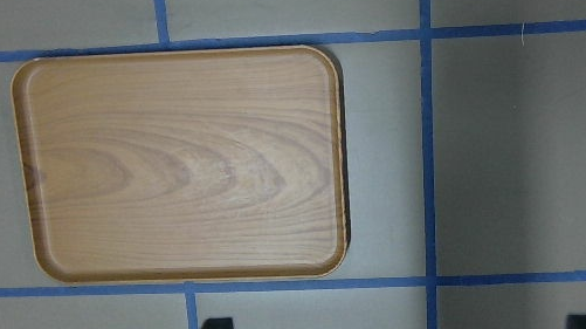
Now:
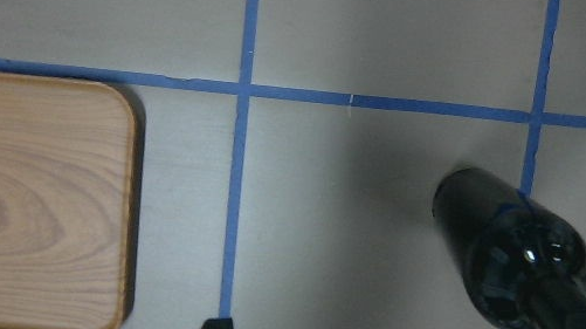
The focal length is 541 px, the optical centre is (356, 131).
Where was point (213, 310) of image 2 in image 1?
[420, 234]
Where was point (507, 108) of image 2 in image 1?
out of view
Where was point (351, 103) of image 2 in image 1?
[523, 32]
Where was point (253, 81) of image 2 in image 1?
[432, 25]
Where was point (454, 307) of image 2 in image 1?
out of view
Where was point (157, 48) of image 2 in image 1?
[346, 9]
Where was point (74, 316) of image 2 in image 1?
[300, 254]
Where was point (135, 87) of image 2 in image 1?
[330, 46]
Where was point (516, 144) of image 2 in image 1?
out of view
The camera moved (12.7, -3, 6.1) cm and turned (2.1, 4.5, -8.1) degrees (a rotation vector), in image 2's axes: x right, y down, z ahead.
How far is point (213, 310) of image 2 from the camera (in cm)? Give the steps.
Same point in image 1: (420, 234)
Lens distortion: small
Without the rotation = (420, 234) rotated by (-2.1, -4.5, 8.1) degrees = (361, 259)
Disparity in x = 361 - 213 = 148 px
Pixels from centre = 361 - 356 = 5 px
Depth = (focal length · move right - pixels from centre · move ahead) / disparity = (541 · 12.7 - 5 · 6.1) / 148 = (6870.7 - 30.5) / 148 = 6840.2 / 148 = 46.2 cm
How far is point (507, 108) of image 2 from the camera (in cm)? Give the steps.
Same point in image 1: out of view, so can't triangulate
Estimated depth ≈ 44.8 cm
